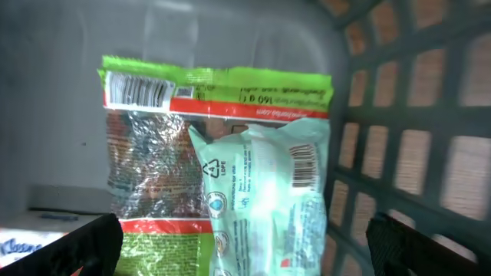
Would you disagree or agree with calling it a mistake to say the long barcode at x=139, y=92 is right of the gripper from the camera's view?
agree

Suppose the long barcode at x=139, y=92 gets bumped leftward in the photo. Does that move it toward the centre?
no

